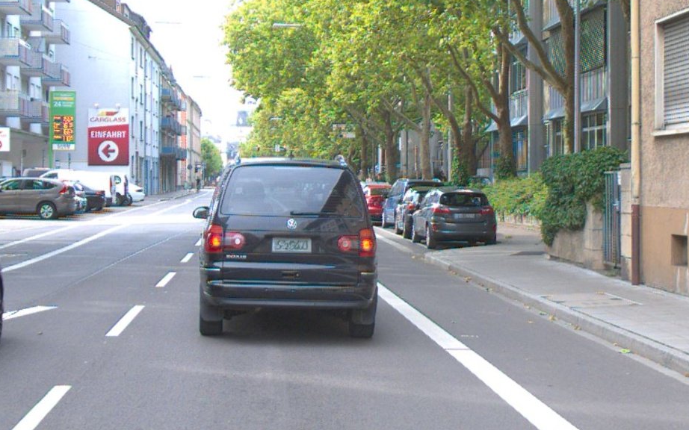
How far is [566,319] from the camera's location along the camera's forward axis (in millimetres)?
14228

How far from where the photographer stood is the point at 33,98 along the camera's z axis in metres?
77.1

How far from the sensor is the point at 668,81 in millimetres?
16400

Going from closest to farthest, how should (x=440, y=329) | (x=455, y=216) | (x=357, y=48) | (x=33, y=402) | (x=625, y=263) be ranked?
(x=33, y=402) < (x=440, y=329) < (x=625, y=263) < (x=455, y=216) < (x=357, y=48)

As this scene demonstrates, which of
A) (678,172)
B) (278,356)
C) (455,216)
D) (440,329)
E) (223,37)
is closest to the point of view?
(278,356)

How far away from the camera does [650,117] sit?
1679 cm

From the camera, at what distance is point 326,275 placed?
35.7 feet

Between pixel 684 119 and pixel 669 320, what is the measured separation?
4.00 meters

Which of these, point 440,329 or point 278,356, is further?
point 440,329

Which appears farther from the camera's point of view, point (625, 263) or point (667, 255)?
point (625, 263)

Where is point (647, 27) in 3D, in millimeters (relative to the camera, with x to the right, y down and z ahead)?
(4220, -2498, 16905)

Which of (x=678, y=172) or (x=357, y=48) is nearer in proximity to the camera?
(x=678, y=172)

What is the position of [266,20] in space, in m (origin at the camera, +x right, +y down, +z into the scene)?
(-4.24, -10.06, 65.11)

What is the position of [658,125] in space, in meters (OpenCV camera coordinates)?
(4.25, -1.16, 16.47)

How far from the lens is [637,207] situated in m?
17.2

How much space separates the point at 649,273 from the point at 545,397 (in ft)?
28.7

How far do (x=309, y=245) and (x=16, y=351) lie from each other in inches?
107

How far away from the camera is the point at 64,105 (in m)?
71.2

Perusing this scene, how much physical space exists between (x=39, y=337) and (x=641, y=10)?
9.81 meters

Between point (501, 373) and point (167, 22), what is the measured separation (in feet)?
163

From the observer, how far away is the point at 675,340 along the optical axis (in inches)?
440

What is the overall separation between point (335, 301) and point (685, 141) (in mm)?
6581

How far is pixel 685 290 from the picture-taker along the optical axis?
612 inches
